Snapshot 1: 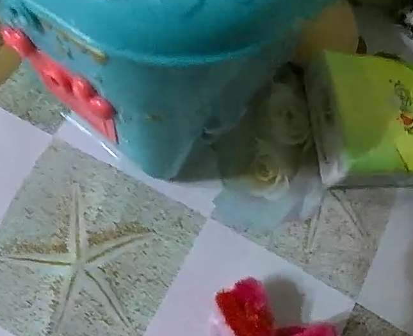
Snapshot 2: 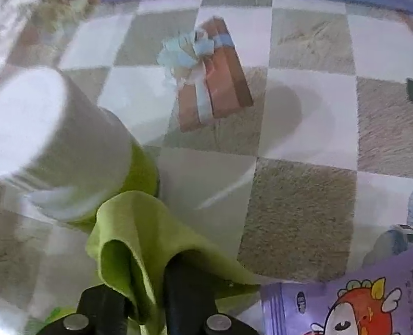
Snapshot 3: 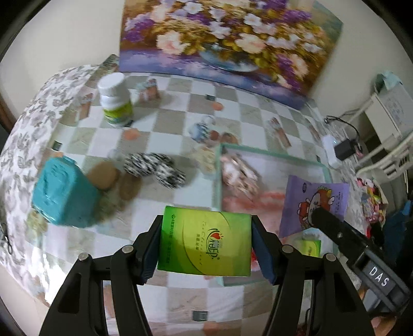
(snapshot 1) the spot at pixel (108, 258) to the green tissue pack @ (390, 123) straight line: 10.6 centimetres
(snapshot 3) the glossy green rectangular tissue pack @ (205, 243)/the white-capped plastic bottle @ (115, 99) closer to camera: the glossy green rectangular tissue pack
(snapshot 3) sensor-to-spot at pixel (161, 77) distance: 35.6 centimetres
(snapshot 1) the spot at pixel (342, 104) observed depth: 12.5 centimetres
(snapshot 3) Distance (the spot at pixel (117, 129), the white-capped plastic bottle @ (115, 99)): 7.4 centimetres
